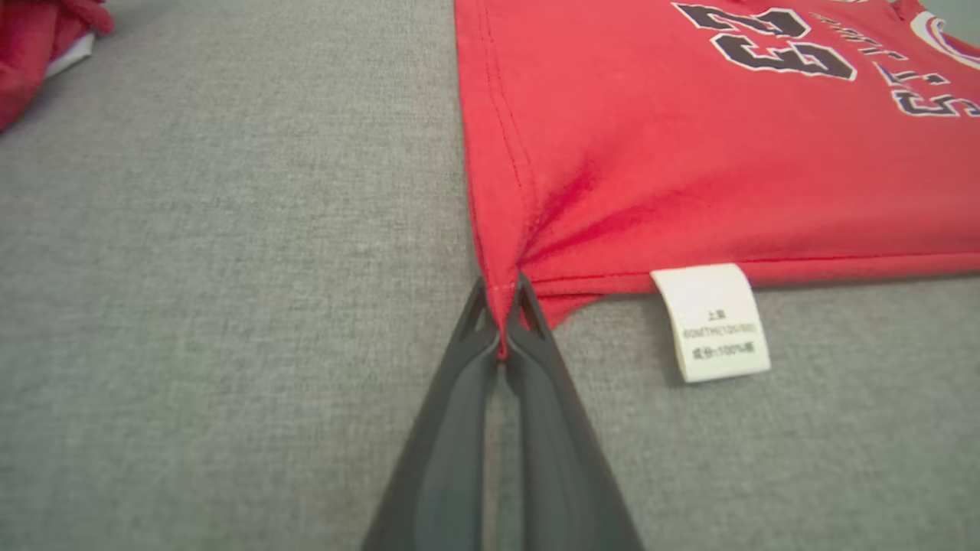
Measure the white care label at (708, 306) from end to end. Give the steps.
Actual span ≈ 3.1 cm
Endpoints: (696, 266), (730, 377)
Span in the image = √((730 - 696)² + (377 - 266)²) = 116 px
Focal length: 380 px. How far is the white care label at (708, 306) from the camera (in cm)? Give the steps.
Depth = focal length · actual span / span in the image = 380 · 3.1 / 116 = 10.2 cm
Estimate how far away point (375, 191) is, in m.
0.121
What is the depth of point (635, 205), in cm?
12.4
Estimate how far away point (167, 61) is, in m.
0.153
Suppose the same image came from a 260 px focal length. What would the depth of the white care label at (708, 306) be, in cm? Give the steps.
Depth = focal length · actual span / span in the image = 260 · 3.1 / 116 = 6.9 cm
